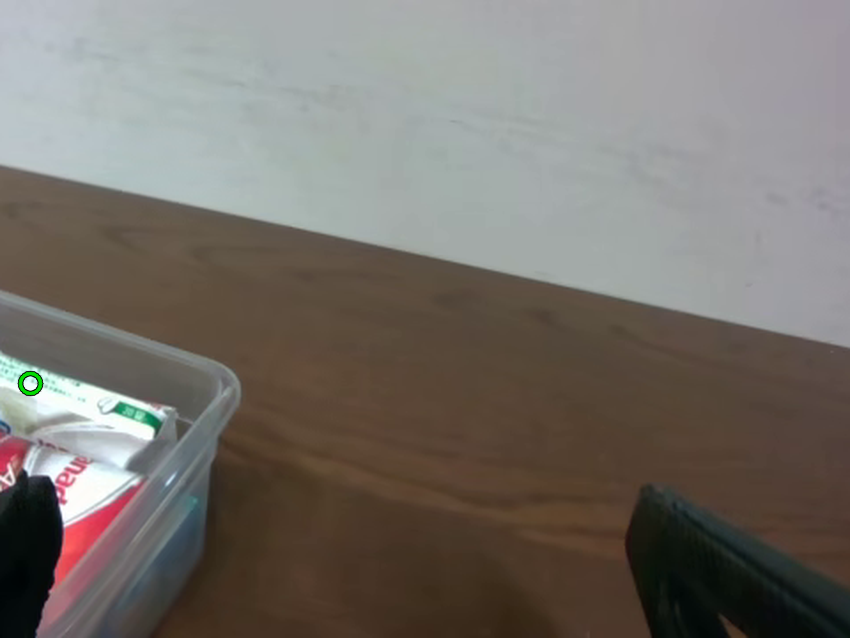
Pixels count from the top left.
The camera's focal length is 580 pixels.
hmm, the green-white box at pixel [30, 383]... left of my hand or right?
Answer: Left.
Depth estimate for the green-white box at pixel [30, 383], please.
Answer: About 23.5 cm.
